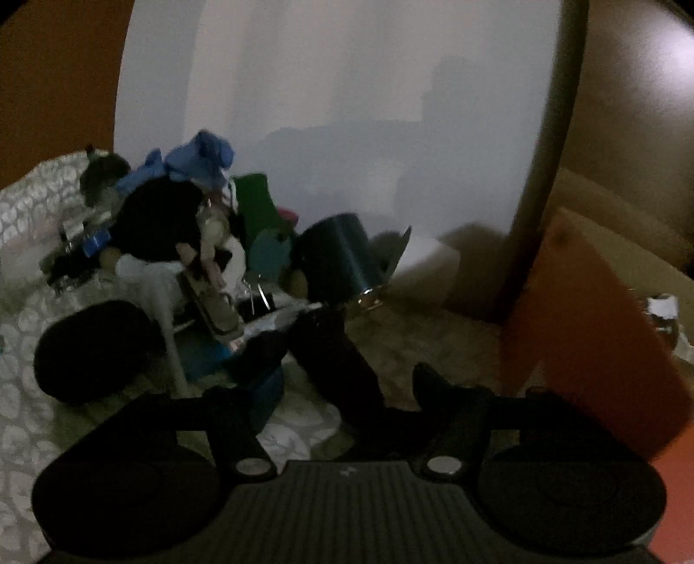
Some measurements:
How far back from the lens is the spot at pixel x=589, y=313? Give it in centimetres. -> approx. 11.0 cm
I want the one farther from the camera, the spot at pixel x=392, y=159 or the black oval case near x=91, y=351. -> the spot at pixel x=392, y=159
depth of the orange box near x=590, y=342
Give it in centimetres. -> approx. 10.2 cm
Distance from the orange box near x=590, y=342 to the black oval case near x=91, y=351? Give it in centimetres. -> approx. 20.9 cm
